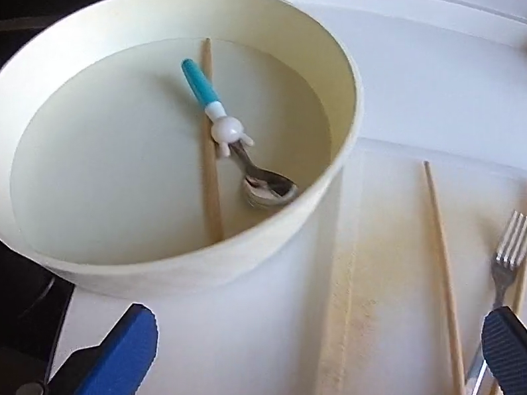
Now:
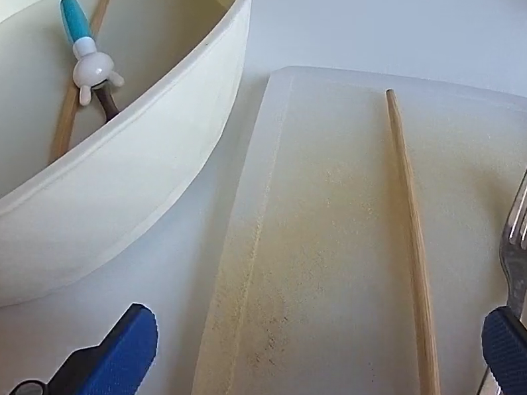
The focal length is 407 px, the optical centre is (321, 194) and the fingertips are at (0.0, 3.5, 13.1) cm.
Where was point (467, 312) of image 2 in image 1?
[472, 302]
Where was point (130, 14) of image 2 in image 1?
[234, 78]
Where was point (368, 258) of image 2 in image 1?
[417, 270]
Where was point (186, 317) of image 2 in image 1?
[307, 301]
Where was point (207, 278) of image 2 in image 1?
[323, 278]
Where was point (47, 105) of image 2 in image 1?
[184, 150]
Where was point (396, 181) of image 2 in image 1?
[432, 225]
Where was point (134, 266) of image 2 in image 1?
[265, 274]
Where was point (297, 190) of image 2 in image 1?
[375, 228]
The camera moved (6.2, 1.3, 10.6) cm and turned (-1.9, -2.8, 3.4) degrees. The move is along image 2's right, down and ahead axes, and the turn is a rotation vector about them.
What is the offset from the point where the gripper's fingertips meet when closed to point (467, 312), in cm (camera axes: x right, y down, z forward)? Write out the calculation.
In image 1: (472, 302)
Lens distortion: too large to triangulate
Estimated depth ≈ 14.4 cm
Right of the camera ≈ 5.6 cm
Down from the camera ≈ 4.5 cm
From the fingertips = (right, down, depth) − fingertips = (5.6, 4.5, 14.4) − (0.0, 3.5, 13.1) = (5.6, 1.0, 1.3) cm
Between the fingers? no
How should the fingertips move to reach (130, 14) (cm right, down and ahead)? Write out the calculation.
In image 1: (234, 78)
Lens distortion: too large to triangulate
Estimated depth ≈ 22.9 cm
Right of the camera ≈ -12.7 cm
Down from the camera ≈ -11.9 cm
From the fingertips = (right, down, depth) − fingertips = (-12.7, -11.9, 22.9) − (0.0, 3.5, 13.1) = (-12.7, -15.4, 9.8) cm
Between the fingers? no
